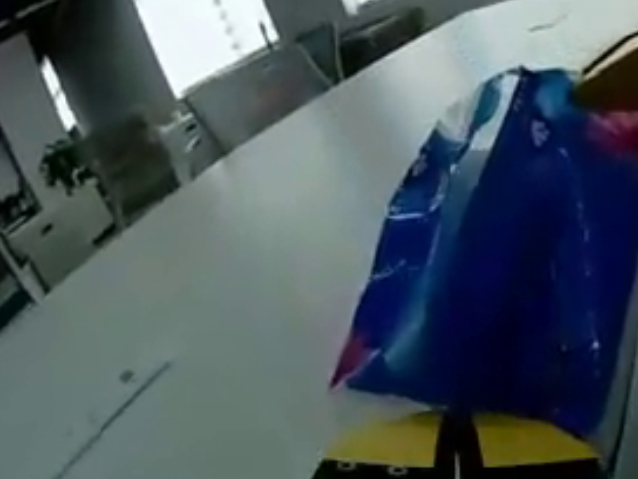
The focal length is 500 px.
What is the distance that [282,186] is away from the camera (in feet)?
2.16

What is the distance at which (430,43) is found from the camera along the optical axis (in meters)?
1.18

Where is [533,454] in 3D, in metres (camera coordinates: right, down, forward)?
(0.039, 0.044, 0.086)

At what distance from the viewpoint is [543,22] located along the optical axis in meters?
0.86

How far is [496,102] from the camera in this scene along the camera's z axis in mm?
144

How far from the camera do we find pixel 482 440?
0.10 meters

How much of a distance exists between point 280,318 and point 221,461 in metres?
0.13

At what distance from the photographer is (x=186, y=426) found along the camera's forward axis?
1.013ft

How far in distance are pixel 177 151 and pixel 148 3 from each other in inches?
92.39

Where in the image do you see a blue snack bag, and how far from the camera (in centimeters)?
(514, 254), 12.3 centimeters

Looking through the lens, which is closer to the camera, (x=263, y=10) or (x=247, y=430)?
(x=247, y=430)

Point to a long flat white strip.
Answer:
[57,466]

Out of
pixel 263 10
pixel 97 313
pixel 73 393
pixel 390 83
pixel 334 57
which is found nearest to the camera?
pixel 73 393

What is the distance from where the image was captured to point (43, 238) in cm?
266.6

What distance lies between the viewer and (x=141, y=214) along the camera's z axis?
2.57 m

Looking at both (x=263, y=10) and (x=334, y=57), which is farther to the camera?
(x=263, y=10)

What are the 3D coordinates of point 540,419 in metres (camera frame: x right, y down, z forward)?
(0.051, 0.046, 0.109)

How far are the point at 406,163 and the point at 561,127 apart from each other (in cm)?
37.4

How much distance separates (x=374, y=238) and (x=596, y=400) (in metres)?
0.30
